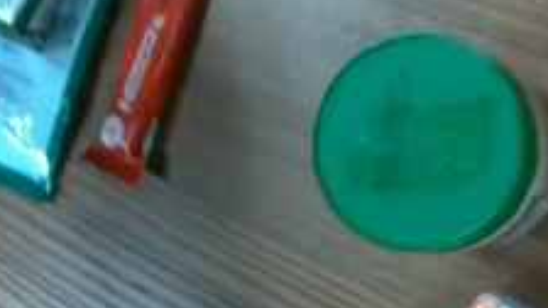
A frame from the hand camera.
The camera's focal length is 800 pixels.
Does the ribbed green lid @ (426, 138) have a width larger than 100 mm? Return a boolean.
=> False
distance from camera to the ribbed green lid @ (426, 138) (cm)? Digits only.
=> 23.3
